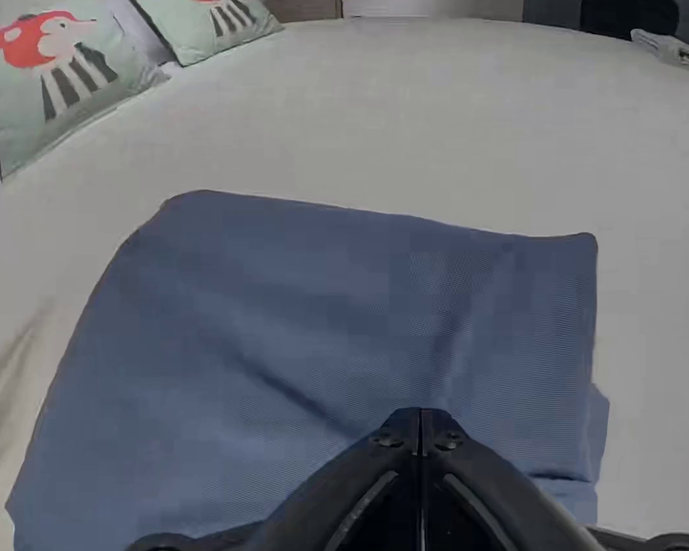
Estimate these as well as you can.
Of the point at [482, 1] and the point at [326, 133], the camera is farther from the point at [482, 1].
The camera sees the point at [172, 184] at a depth of 30.3 centimeters.
A string stretched from the point at [326, 133] to the point at [172, 184] would measure 14.5 centimeters.
The range from the camera to the point at [450, 123] is 30.8 centimeters.
The depth at the point at [462, 196] is 22.3 centimeters.
Of the two, the point at [164, 174] and the point at [136, 154], the farther is the point at [136, 154].
